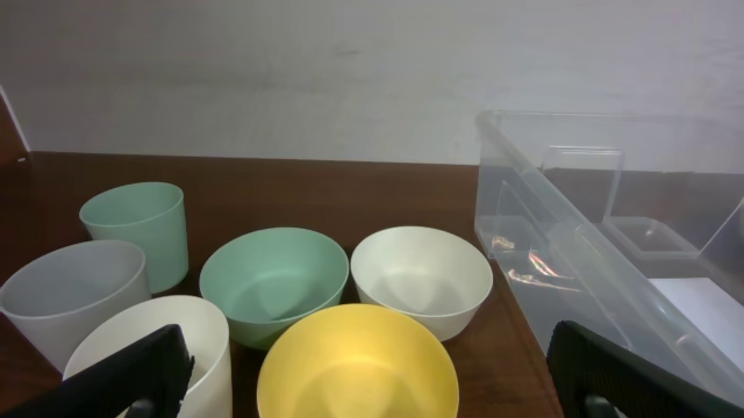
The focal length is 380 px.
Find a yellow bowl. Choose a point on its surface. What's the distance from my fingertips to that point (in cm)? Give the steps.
Where the fingertips would meet: at (369, 343), depth ≈ 9.5 cm
Yellow bowl: at (357, 365), depth ≈ 28.3 cm
Forward = object depth - fingertip depth = 28.3 - 9.5 = 18.8 cm
Right of the fingertips ≈ -1.1 cm
Down from the fingertips ≈ 8.3 cm
Straight-line distance = √(forward² + right² + down²) = √(18.8² + (-1.1)² + 8.3²) = 20.6 cm
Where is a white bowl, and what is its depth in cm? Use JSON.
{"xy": [422, 274], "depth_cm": 37.8}
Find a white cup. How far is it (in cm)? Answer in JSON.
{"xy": [78, 285], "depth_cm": 27.3}
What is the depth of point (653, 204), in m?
0.47
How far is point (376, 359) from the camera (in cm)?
28.4
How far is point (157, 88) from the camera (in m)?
0.57
